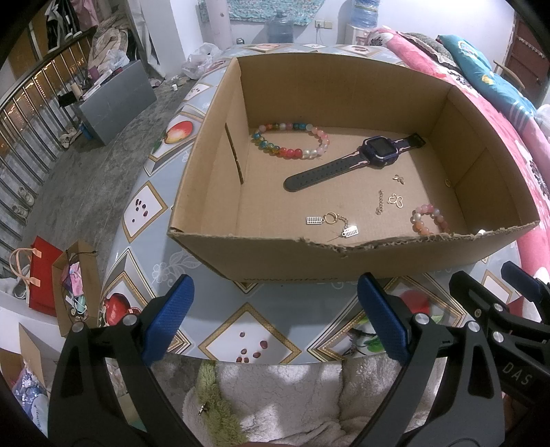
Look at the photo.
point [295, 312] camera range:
7 inches
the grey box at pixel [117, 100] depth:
38 inches
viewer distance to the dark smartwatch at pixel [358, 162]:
9 inches
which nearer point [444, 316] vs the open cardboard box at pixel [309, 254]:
the open cardboard box at pixel [309, 254]
